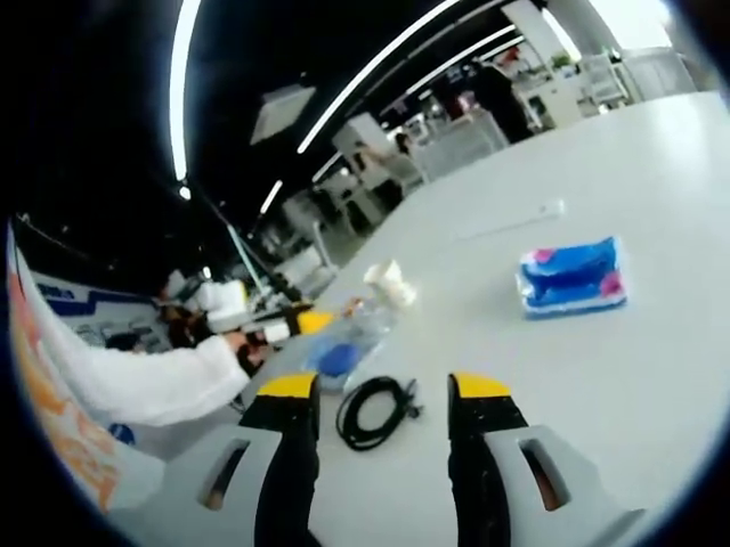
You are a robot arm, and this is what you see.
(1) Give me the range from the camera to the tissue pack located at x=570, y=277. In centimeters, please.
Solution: 20.9 centimeters.
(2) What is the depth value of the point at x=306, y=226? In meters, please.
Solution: 4.628 meters.
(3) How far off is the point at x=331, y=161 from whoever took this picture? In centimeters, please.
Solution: 410.9 centimeters.
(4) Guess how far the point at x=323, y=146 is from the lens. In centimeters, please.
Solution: 400.9 centimeters.
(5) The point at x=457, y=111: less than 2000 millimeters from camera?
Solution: No.
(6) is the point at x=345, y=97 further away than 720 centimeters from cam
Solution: No.
